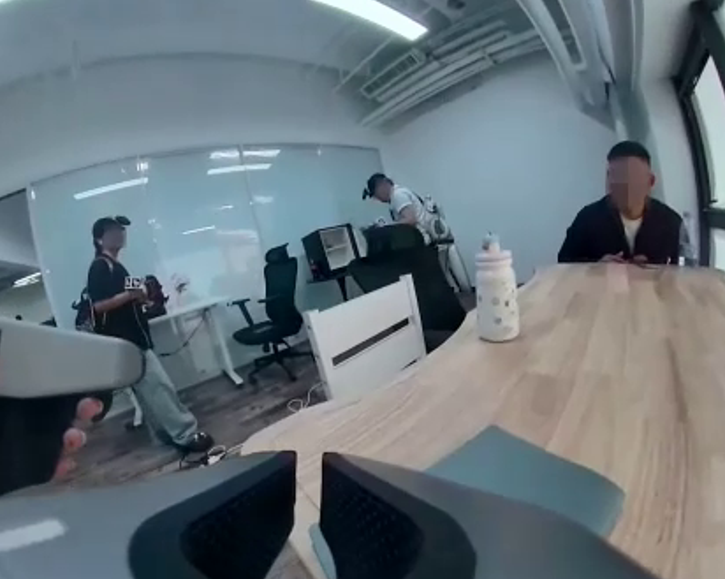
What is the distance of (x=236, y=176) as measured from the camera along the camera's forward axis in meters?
2.563

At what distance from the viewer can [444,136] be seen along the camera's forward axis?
3.309 meters

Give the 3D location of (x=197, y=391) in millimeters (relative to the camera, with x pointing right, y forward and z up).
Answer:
(-1490, 1997, -926)

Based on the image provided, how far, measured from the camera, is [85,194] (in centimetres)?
156.9

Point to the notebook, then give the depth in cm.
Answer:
(525, 477), 18.3 cm

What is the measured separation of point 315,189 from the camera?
3.205m

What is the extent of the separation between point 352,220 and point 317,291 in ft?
3.737

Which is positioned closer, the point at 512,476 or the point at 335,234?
the point at 512,476

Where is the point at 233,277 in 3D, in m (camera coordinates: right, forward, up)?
(-1.323, 2.520, 0.151)

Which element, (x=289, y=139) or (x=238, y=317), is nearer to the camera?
(x=238, y=317)

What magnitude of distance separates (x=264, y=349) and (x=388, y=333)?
6.045 feet

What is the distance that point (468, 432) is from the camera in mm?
271

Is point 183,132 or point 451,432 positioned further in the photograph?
point 183,132

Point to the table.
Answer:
(659, 388)

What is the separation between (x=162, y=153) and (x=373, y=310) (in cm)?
277.9

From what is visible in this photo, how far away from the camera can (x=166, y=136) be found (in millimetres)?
2014

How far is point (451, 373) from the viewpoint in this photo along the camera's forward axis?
409mm

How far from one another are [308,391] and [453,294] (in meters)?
1.233

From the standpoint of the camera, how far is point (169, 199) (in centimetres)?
211.4
